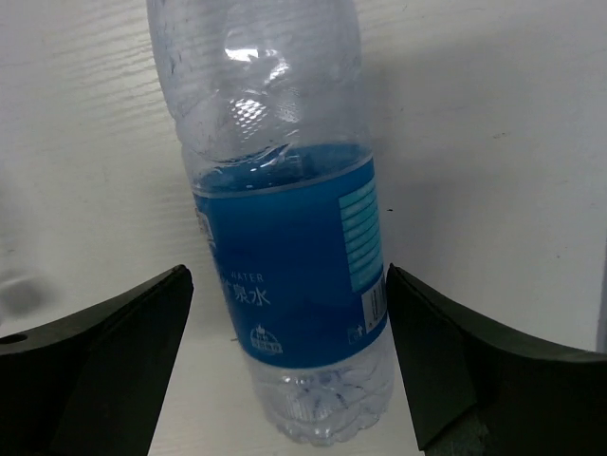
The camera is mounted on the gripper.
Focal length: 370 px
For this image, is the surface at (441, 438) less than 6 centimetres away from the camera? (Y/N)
N.
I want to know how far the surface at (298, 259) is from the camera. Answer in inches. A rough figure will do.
Around 5 inches.
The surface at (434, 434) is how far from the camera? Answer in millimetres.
Around 96 millimetres.
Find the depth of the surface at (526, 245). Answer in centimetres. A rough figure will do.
Around 18 centimetres.
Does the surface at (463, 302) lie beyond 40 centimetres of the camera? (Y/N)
N.
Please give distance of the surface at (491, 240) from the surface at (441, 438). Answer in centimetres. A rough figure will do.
Around 11 centimetres.
